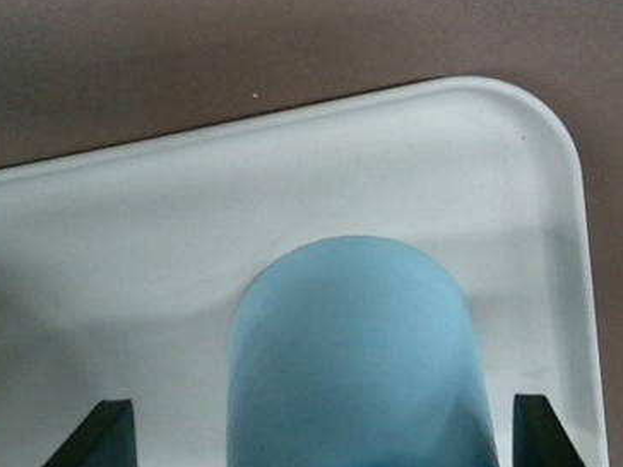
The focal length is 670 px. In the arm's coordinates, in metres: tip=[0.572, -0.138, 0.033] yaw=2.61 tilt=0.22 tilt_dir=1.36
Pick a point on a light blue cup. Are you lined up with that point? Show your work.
Light blue cup: pixel (360, 449)
Going straight down, the gripper lands at: (324, 325)
Gap right in the image ≈ 0.007 m
Gap up in the image ≈ 0.018 m (measured in the arm's xy plane; from this camera angle, the point appears below the landing spot)
Image right, in the arm's axes = (cos(yaw), sin(yaw)) = (cos(2.61), sin(2.61)) = (-0.862, 0.507)
Image up, in the arm's axes = (-sin(yaw), cos(yaw)) = (-0.507, -0.862)
Move = gap right × image right + gap up × image up = 0.007 × (-0.862, 0.507) + 0.018 × (-0.507, -0.862) = (-0.015, -0.012) m
Target = tip + move = (0.572, -0.138) + (-0.015, -0.012) = (0.557, -0.150) m
Length of the move = √((-0.015)² + (-0.012)²) = 0.019 m
Lined up (within 0.02 m)? 0.019 < 0.02, so yes
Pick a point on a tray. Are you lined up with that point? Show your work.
Tray: pixel (52, 286)
Going straight down, the gripper lands at: (324, 325)
Gap right in the image ≈ -0.078 m
Gap up in the image ≈ 0.018 m
Image right, in the arm's axes = (cos(yaw), sin(yaw)) = (cos(2.61), sin(2.61)) = (-0.862, 0.507)
Image up, in the arm's axes = (-sin(yaw), cos(yaw)) = (-0.507, -0.862)
Move = gap right × image right + gap up × image up = -0.078 × (-0.862, 0.507) + 0.018 × (-0.507, -0.862) = (0.058, -0.055) m
Target = tip + move = (0.572, -0.138) + (0.058, -0.055) = (0.630, -0.193) m
Length of the move = √(0.058² + (-0.055)²) = 0.080 m
Lined up (within 0.02 m)? 0.080 ≥ 0.02, so no
